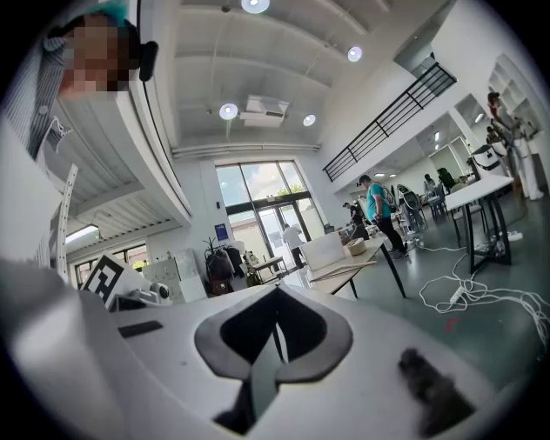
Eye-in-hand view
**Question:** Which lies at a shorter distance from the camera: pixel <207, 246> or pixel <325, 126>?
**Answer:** Pixel <207, 246> is in front.

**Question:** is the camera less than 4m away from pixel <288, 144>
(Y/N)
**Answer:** N

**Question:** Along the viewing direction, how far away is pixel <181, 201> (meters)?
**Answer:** That's 2.66m.

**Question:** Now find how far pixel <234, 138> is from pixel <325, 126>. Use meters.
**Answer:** Roughly 4.26m in a straight line.

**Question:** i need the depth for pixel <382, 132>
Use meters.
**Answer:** Depth: 3.31m.

